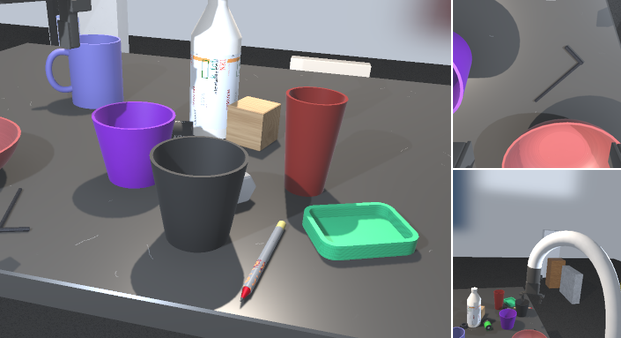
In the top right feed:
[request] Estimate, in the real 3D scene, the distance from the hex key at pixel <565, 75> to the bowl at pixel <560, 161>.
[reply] approx. 5.7in
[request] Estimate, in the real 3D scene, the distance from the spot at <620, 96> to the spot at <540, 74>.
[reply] approx. 4.3in
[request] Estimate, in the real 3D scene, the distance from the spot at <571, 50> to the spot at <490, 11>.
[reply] approx. 4.0in
